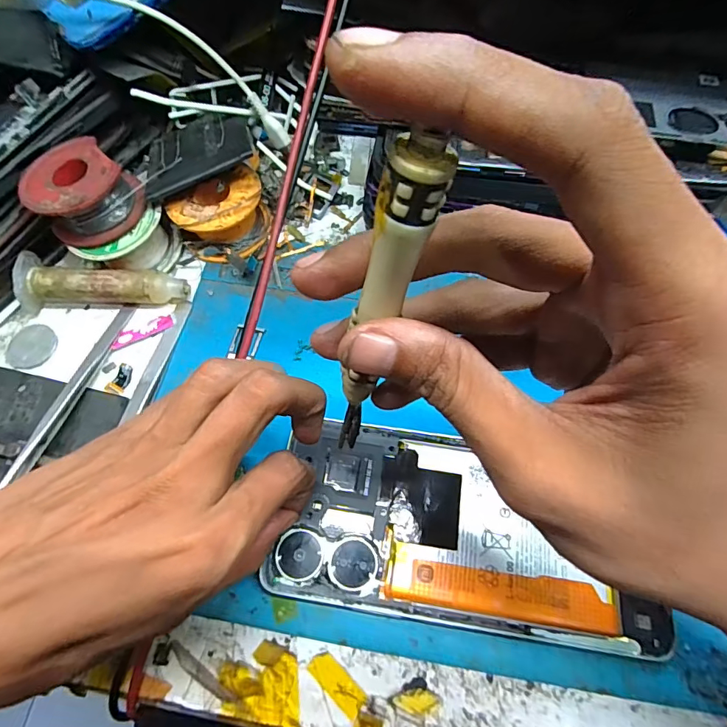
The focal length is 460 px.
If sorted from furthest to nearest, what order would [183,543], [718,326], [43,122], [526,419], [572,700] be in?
[43,122] > [572,700] > [183,543] > [526,419] > [718,326]

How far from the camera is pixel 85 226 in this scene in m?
0.239

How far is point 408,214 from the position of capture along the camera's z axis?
3.52 inches

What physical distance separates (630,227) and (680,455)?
4.6cm

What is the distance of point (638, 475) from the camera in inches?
3.70

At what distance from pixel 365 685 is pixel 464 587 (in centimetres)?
5.5

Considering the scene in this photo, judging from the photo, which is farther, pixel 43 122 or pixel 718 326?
pixel 43 122

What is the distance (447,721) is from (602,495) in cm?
13.7

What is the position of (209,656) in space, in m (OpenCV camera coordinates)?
(-0.063, 0.119, 0.188)

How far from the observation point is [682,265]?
76 mm

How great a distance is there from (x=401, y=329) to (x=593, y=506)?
2.24 inches

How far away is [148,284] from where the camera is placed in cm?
24.7

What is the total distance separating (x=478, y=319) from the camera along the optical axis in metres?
0.130

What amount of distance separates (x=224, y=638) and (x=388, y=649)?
0.068 meters

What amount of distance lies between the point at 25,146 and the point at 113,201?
2.16 inches

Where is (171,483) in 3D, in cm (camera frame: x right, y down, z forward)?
(-6.0, 3.7, 14.3)

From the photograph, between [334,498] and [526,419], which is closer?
[526,419]

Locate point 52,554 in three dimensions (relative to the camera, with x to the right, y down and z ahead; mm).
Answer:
(-88, 54, 131)

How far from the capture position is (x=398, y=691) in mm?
181

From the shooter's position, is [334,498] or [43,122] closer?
[334,498]

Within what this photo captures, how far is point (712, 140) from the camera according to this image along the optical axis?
0.191 meters

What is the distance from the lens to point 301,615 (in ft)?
0.632

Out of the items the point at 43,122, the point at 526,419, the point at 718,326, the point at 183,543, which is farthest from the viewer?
the point at 43,122
